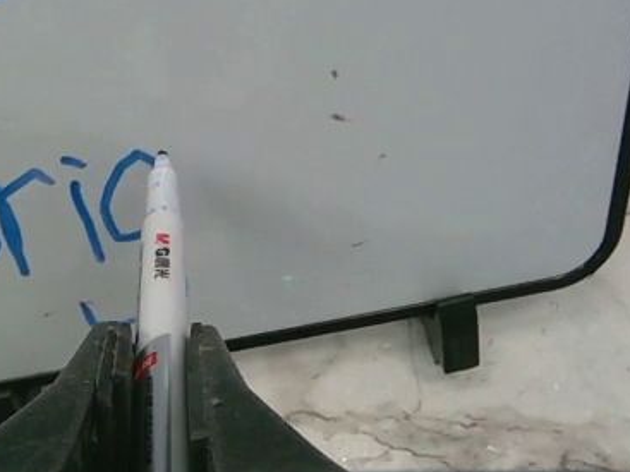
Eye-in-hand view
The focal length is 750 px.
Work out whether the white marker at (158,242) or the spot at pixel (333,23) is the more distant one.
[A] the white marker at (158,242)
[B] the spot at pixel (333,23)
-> [B]
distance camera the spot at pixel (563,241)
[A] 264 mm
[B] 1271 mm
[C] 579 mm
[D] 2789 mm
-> [A]
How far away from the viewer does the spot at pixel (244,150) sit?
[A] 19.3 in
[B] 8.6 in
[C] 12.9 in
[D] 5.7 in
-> [B]
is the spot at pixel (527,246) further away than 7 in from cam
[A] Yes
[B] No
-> [A]
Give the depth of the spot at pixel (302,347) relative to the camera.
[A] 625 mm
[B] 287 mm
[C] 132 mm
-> [B]
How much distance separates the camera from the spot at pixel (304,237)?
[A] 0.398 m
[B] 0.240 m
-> [B]
